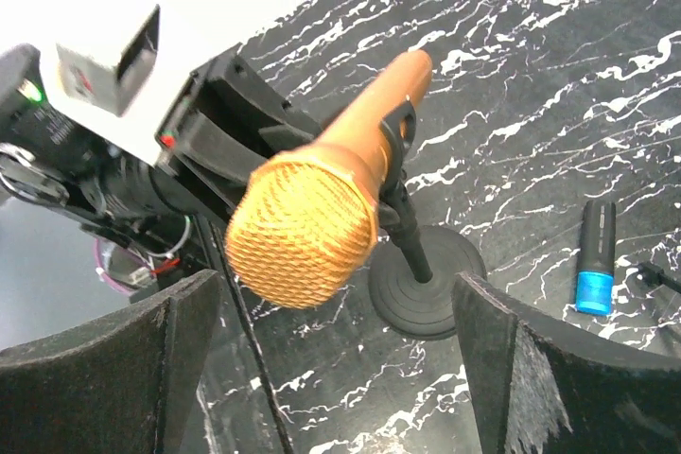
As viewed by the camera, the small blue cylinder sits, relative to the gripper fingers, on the right.
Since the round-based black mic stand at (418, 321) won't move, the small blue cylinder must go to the left in the image to meet it.
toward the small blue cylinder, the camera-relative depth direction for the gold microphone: farther
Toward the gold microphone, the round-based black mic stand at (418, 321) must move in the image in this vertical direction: up.
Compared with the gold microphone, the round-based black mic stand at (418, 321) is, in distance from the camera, farther.
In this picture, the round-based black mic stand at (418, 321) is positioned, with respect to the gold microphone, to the right.
